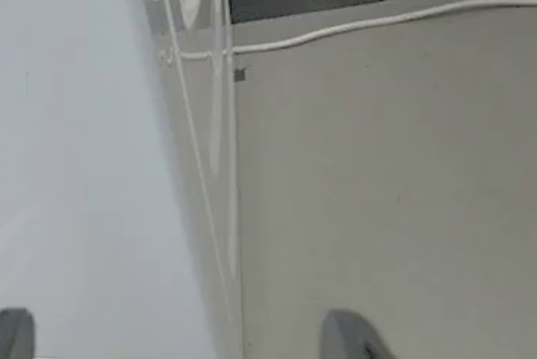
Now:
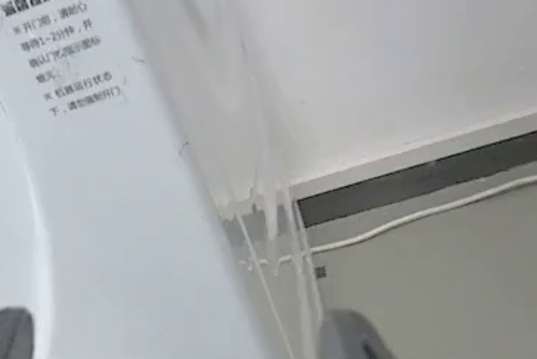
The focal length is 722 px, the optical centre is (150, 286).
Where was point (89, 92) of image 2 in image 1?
out of view
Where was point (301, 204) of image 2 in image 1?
out of view
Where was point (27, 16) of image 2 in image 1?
out of view
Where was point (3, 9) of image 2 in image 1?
out of view
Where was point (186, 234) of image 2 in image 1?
out of view
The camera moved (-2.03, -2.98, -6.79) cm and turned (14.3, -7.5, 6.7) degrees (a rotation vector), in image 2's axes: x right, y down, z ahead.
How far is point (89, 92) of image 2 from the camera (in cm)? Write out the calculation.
In image 1: out of view, so can't triangulate
Depth ≈ 27.3 cm
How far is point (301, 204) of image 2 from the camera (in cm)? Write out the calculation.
In image 1: out of view, so can't triangulate
Depth ≈ 92.1 cm
